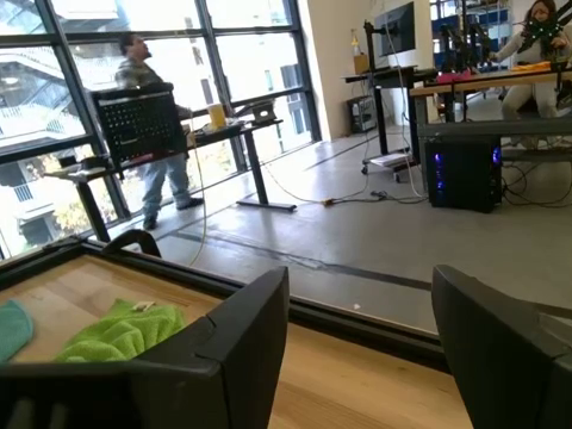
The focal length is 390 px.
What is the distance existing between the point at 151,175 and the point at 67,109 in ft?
3.103

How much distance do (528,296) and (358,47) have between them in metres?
4.687

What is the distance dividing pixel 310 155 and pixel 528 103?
108.16 inches

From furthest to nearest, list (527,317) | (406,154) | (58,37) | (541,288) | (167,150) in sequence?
(406,154), (58,37), (167,150), (541,288), (527,317)

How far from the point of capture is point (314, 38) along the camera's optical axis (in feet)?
16.994

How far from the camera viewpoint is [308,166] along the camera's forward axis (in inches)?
183.40

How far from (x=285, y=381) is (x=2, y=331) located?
386mm

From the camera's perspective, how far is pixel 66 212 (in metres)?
3.602

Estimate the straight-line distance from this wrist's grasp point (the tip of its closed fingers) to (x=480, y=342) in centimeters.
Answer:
3.7

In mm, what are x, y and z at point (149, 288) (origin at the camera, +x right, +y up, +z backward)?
(-186, -103, -555)

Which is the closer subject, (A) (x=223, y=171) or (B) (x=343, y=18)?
(A) (x=223, y=171)

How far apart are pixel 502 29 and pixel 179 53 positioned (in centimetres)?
318.8

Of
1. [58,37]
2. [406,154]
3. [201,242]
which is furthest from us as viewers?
[406,154]

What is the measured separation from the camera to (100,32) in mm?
3697

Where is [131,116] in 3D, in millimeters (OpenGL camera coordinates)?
(-880, 566, -2336)

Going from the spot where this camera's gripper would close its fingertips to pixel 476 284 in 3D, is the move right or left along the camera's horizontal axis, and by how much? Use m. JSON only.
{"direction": "right", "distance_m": 0.023}

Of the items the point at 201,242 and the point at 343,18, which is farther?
the point at 343,18

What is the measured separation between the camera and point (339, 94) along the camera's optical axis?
220.13 inches

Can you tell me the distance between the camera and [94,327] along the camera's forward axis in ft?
1.478

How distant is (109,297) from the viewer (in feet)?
1.825

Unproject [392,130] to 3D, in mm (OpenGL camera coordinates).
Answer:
(1392, 1092, -4940)

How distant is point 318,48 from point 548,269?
4346mm

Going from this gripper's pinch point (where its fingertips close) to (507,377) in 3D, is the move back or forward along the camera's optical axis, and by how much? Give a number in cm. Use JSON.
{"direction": "back", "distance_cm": 4.1}

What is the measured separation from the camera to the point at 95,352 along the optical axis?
1.217 feet

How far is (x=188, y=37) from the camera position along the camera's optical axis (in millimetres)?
4274

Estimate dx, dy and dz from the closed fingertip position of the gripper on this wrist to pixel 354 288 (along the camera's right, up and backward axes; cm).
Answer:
(34.2, -37.3, -191.3)

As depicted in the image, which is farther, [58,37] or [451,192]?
[58,37]
